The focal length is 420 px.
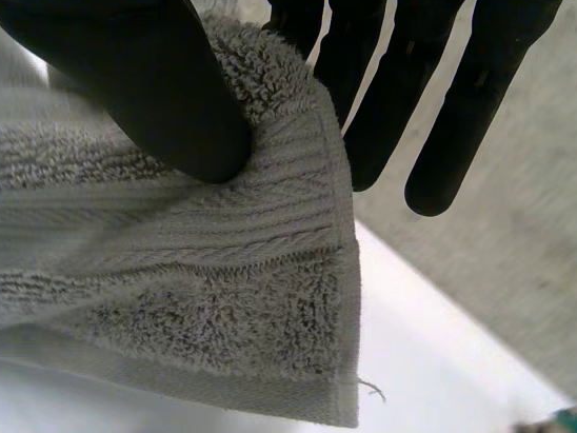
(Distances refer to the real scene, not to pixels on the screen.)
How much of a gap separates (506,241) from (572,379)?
213 millimetres

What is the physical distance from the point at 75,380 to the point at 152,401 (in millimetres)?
43

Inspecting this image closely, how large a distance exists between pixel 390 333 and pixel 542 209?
0.300 meters

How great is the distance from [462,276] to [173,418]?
506 millimetres

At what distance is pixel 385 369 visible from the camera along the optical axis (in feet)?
1.279

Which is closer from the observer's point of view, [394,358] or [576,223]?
[394,358]

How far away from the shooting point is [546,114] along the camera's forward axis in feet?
1.767

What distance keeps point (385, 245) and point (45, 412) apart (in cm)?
53.8

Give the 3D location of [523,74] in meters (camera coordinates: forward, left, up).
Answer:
(0.544, -0.320, 0.193)

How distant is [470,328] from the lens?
1.925 ft

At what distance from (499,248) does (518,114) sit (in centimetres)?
19.1

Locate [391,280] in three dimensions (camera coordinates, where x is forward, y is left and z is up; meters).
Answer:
(0.563, -0.140, -0.087)

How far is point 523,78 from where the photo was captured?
1.788 ft

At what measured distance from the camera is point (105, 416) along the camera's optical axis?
0.223 m

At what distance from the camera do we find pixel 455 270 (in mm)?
628

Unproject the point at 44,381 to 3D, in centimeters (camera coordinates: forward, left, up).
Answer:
(22.0, 12.6, -8.5)

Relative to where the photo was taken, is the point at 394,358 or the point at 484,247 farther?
the point at 484,247

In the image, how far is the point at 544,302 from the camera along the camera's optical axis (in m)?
0.577

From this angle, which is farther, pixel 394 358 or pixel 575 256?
pixel 575 256

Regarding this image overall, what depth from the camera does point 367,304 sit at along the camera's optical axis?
471 mm

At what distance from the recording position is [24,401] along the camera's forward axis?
0.684ft
